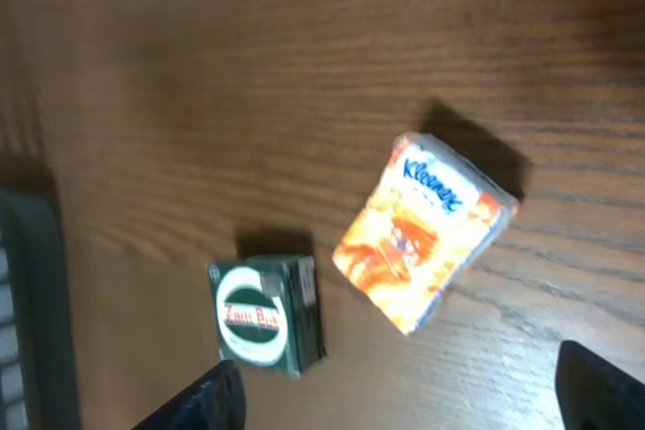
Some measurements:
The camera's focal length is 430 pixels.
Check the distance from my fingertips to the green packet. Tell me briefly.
That's about 15.6cm.
